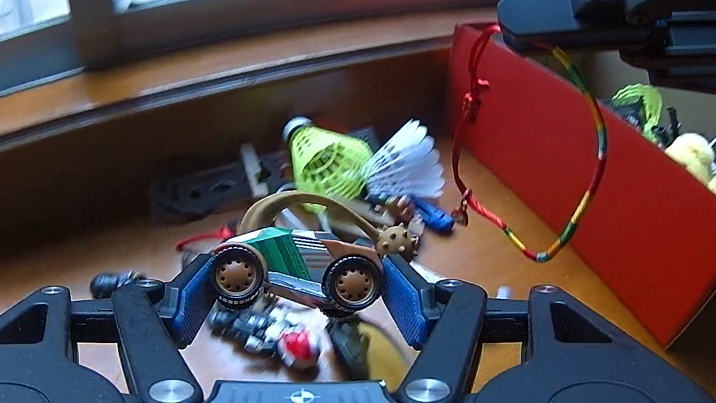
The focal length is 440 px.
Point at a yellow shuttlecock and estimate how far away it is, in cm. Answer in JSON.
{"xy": [328, 162], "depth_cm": 33.3}
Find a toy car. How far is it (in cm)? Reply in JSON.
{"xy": [296, 265], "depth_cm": 13.6}
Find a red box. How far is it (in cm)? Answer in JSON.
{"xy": [641, 203], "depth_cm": 22.8}
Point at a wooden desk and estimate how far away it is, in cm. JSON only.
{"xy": [2, 292], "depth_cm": 27.5}
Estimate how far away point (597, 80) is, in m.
0.468
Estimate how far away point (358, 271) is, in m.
0.131
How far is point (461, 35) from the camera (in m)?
0.391
